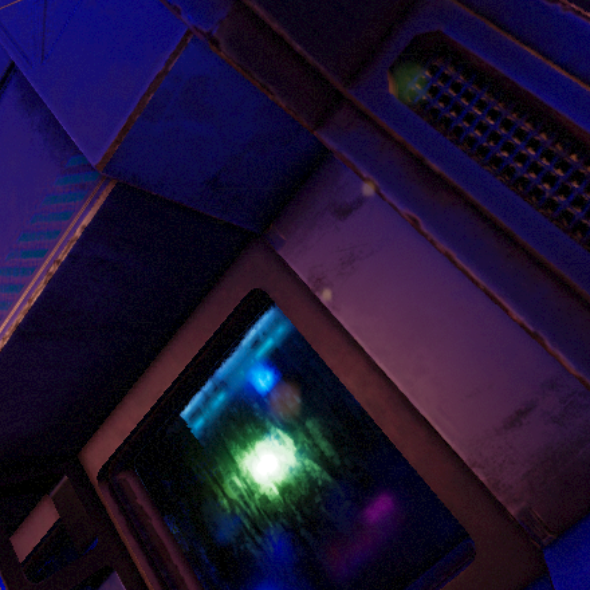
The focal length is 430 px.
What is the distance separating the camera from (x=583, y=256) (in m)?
0.55

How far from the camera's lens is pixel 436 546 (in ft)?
5.02

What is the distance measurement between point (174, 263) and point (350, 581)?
1.33 m

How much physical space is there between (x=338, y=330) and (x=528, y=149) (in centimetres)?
96

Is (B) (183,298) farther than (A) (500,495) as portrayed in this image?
Yes

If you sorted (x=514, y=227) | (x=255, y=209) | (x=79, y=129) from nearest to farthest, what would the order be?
1. (x=514, y=227)
2. (x=79, y=129)
3. (x=255, y=209)

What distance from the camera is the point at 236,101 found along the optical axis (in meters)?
1.10

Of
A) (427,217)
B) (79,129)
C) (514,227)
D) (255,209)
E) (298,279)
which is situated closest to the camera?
(514,227)

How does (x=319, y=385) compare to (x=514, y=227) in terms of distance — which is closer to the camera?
(x=514, y=227)

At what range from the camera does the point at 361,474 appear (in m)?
1.66

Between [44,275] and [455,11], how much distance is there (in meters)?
1.32

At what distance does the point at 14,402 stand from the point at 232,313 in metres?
0.82

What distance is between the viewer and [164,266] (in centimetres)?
157

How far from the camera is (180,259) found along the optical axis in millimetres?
1581

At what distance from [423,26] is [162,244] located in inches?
43.3

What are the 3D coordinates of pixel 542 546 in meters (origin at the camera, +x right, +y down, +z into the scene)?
(0.63, 0.63, 1.10)

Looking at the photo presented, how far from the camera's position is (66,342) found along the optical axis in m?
1.62

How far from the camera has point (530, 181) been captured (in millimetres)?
633

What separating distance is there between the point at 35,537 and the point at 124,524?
565mm

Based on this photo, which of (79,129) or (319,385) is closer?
(79,129)

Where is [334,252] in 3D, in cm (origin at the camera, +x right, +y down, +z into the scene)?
(13, -14, 137)

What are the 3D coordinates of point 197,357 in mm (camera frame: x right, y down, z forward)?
(-384, 241, 1849)

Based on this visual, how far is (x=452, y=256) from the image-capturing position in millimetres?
654
